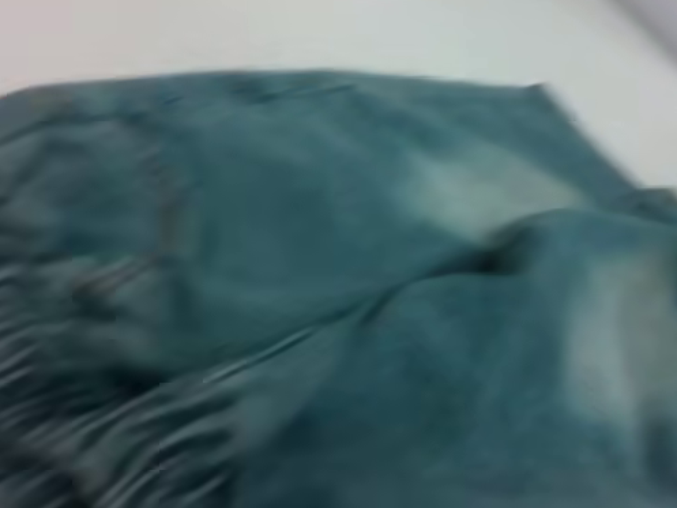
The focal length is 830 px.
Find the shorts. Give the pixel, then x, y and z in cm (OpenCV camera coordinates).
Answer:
[375,328], at (1.4, 2.8, 30.8)

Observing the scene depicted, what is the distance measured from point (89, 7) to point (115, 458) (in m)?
0.241

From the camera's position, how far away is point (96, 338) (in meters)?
0.255

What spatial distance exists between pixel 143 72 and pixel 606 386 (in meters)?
0.255

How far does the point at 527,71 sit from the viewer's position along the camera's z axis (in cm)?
64.2

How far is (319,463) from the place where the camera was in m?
0.265

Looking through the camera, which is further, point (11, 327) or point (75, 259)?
point (75, 259)

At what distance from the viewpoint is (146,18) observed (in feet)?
1.346

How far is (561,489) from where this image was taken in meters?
0.327

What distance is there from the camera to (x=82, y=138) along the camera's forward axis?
1.057 feet

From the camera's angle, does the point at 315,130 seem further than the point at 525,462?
Yes

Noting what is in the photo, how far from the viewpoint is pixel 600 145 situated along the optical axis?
0.617 metres

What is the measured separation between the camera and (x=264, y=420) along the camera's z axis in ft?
0.864

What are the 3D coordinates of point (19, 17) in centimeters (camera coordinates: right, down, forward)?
(-13.6, -10.1, 35.9)

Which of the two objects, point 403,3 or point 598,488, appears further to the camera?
point 403,3

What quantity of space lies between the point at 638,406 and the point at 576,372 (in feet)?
0.176

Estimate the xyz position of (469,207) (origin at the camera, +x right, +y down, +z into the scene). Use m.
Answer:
(0.070, -0.025, 0.449)

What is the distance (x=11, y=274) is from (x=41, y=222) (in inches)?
1.13
